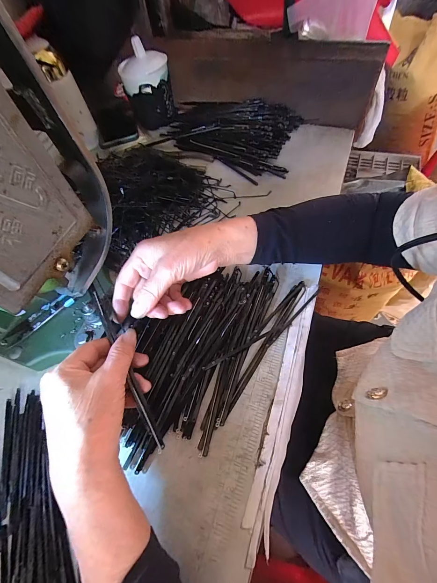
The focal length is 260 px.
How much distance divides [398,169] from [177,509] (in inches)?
44.90

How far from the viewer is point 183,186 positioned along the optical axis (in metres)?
0.427

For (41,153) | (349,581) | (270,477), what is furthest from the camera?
(349,581)

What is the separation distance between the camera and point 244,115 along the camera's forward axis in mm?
480

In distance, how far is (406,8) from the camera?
1331 millimetres

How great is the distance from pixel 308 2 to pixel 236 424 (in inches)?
23.85

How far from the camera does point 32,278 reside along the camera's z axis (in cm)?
17.2

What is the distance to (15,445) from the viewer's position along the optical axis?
268 mm

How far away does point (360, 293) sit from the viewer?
0.666 metres

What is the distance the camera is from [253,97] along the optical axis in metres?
0.504

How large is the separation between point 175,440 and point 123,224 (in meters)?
0.288

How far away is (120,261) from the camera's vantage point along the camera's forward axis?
1.225ft

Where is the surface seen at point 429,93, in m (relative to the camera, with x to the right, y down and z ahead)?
(0.979, -0.918, 1.210)

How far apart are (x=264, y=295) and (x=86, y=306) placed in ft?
0.652

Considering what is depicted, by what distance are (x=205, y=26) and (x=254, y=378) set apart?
0.581 meters

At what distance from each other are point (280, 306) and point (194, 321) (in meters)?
0.104

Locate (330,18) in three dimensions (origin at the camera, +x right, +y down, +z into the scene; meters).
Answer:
(0.197, -0.479, 0.458)

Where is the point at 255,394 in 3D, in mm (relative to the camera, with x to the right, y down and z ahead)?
(38, 106, 270)

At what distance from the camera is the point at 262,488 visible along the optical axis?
0.228 metres

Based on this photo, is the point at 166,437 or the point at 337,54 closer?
the point at 166,437

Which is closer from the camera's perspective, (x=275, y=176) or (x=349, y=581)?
(x=349, y=581)

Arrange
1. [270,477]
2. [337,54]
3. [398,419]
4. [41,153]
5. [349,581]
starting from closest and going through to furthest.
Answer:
[41,153], [398,419], [270,477], [349,581], [337,54]

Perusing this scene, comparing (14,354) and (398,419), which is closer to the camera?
(398,419)
